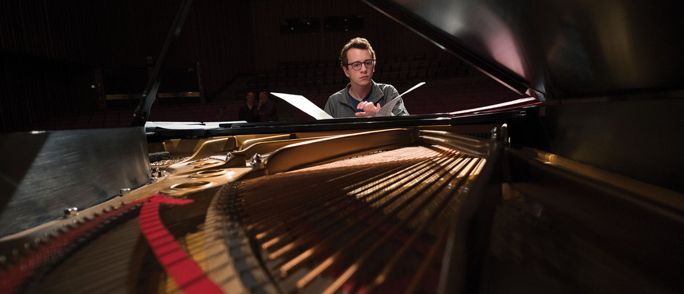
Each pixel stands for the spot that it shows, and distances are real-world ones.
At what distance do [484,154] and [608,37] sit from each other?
0.52 metres

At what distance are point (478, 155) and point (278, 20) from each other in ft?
40.5

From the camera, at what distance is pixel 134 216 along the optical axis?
2.66ft

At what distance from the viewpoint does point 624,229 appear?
54 centimetres

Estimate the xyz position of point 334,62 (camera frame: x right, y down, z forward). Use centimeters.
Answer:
(-24, -295, 1196)

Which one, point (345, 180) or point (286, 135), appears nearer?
point (345, 180)

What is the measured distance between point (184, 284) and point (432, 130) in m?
1.64

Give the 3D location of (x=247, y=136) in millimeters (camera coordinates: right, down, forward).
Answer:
(-584, -65, 2126)

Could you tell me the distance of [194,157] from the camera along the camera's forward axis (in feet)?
6.01

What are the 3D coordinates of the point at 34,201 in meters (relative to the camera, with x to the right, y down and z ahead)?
(-0.64, 0.11, 0.73)

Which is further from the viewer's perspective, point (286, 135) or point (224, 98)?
point (224, 98)

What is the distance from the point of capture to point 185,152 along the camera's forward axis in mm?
2133

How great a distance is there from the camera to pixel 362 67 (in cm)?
306

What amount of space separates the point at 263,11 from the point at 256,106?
8100 mm

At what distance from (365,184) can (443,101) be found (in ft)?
22.4

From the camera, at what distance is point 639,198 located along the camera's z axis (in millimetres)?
490

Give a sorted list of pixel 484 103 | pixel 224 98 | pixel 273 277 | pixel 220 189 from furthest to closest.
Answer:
pixel 224 98 > pixel 484 103 > pixel 220 189 > pixel 273 277

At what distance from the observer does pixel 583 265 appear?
58 centimetres

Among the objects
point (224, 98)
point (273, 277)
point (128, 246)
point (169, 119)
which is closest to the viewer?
point (273, 277)

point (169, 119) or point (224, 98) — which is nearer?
point (169, 119)

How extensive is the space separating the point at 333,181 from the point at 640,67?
957 millimetres

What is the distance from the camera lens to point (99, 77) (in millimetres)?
10179

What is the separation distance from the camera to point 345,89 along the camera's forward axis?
3.41 metres
